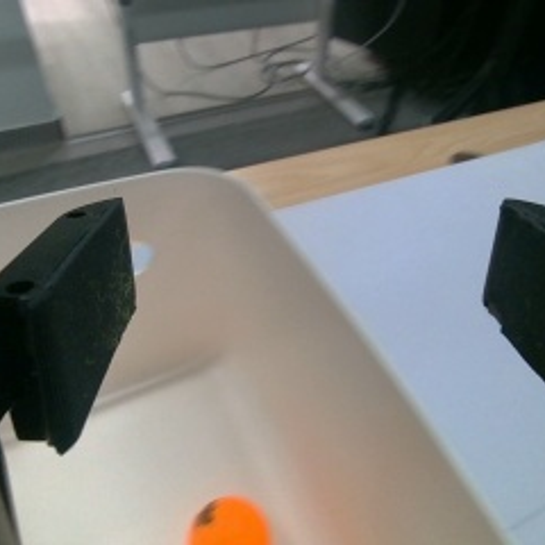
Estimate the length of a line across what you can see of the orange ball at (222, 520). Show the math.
Physical size ≈ 3.6 cm
Edge pixels: (196, 520), (266, 520)
Size in the image = 266 - 196 = 70 px
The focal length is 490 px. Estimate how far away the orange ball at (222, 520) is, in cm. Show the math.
Distance = focal length × physical size / size in the image = 490 × 3.6 / 70 = 25.2 cm
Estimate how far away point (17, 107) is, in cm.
159.5
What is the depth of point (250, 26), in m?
1.815
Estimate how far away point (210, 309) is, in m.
0.307
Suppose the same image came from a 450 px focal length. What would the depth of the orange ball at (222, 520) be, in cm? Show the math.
Distance = focal length × physical size / size in the image = 450 × 3.6 / 70 = 23.1 cm
